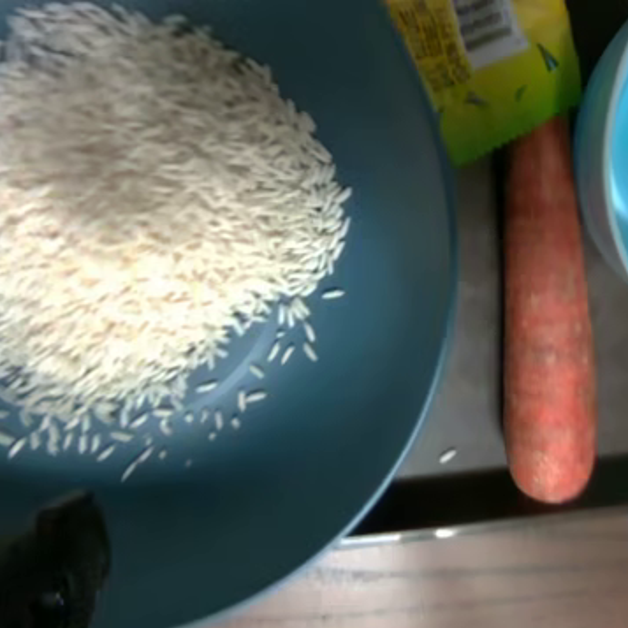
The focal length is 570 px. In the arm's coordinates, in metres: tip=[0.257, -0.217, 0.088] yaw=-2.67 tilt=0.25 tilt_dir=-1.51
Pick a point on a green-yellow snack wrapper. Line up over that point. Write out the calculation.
Green-yellow snack wrapper: pixel (489, 46)
Going straight down, the gripper lands at: (335, 368)
Offset right in the picture ≈ 0.037 m
Offset up in the picture ≈ 0.088 m
Picture right, in the arm's axes = (cos(yaw), sin(yaw)) = (cos(-2.67), sin(-2.67)) = (-0.891, -0.454)
Picture up, in the arm's axes = (-sin(yaw), cos(yaw)) = (0.454, -0.891)
Move = offset right · picture right + offset up · picture up = 0.037 · (-0.891, -0.454) + 0.088 · (0.454, -0.891) = (0.007, -0.095) m
Goal = tip + move = (0.257, -0.217) + (0.007, -0.095) = (0.264, -0.312) m
Length of the move = √(0.007² + (-0.095)²) = 0.095 m
Lined up before moving (within 0.02 m)? 0.095 ≥ 0.02, so no
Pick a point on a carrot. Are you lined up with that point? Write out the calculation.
Carrot: pixel (547, 335)
Going straight down, the gripper lands at: (335, 368)
Offset right in the picture ≈ 0.061 m
Offset up in the picture ≈ 0.012 m
Picture right, in the arm's axes = (cos(yaw), sin(yaw)) = (cos(-2.67), sin(-2.67)) = (-0.891, -0.454)
Picture up, in the arm's axes = (-sin(yaw), cos(yaw)) = (0.454, -0.891)
Move = offset right · picture right + offset up · picture up = 0.061 · (-0.891, -0.454) + 0.012 · (0.454, -0.891) = (-0.049, -0.038) m
Goal = tip + move = (0.257, -0.217) + (-0.049, -0.038) = (0.208, -0.255) m
Length of the move = √((-0.049)² + (-0.038)²) = 0.062 m
Lined up (within 0.02 m)? 0.062 ≥ 0.02, so no
